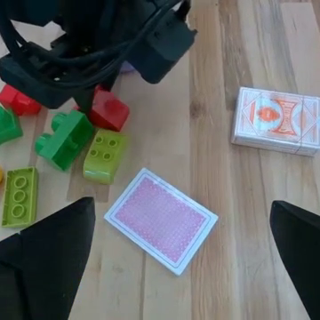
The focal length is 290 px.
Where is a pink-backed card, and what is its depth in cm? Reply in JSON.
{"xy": [161, 218], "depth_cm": 27.9}
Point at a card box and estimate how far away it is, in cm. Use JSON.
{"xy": [278, 120], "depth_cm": 31.3}
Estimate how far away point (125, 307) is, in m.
0.266
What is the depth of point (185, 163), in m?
0.321
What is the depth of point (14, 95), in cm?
34.1
